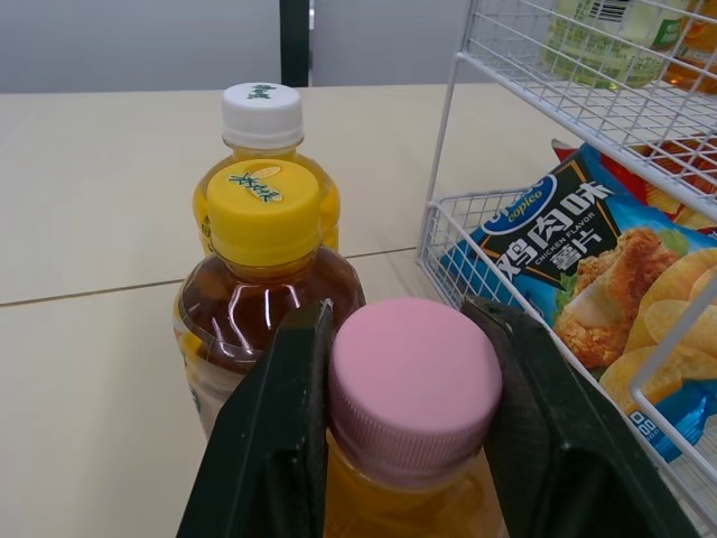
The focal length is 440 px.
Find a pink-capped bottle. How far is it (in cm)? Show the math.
Position in the image: (415, 378)
Opposite edges: (331, 418), (491, 418)
Span in pixels = 491 - 331 = 160 px
Actual span ~ 2.7 cm
Depth = focal length * actual span / span in pixels = 440 * 2.7 / 160 = 7.4 cm
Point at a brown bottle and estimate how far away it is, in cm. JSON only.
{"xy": [270, 266], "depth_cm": 11.0}
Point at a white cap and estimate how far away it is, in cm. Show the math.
Position in the image: (260, 111)
Opposite edges: (223, 116), (301, 116)
Span in pixels = 301 - 223 = 78 px
Actual span ~ 2.9 cm
Depth = focal length * actual span / span in pixels = 440 * 2.9 / 78 = 16.4 cm
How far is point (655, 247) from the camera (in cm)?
20.1
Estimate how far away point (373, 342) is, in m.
0.080
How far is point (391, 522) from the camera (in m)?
0.085
